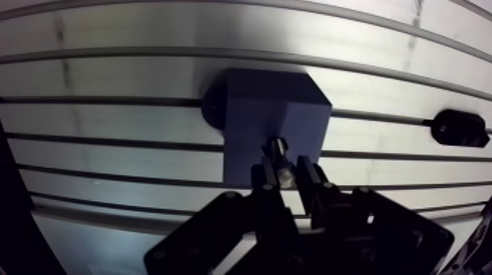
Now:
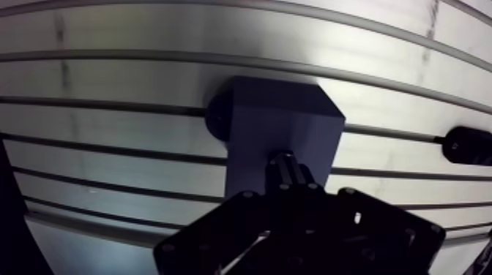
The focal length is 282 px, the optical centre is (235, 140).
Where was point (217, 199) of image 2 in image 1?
[216, 184]
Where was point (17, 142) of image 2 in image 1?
[21, 140]
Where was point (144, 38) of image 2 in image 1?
[141, 35]
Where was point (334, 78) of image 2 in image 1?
[322, 67]
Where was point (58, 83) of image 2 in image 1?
[60, 82]
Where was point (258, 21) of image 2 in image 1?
[248, 16]
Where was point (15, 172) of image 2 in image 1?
[20, 170]
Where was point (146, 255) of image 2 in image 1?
[151, 241]
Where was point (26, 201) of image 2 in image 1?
[32, 196]
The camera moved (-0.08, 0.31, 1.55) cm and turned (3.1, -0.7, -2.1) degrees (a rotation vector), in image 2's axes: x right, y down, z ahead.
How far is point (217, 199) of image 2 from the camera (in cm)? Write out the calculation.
In image 1: (216, 184)
Lens distortion: small
With the camera's turn undone = (216, 184) rotated by (-3.1, 0.7, 2.1) degrees = (217, 199)
Parallax in x = 217 - 217 = 0 px, too small to triangulate
Depth by eye ≈ 30.2 cm
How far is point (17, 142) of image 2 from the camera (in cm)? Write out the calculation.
In image 1: (21, 140)
Lens distortion: too large to triangulate
Depth by eye ≈ 26.8 cm
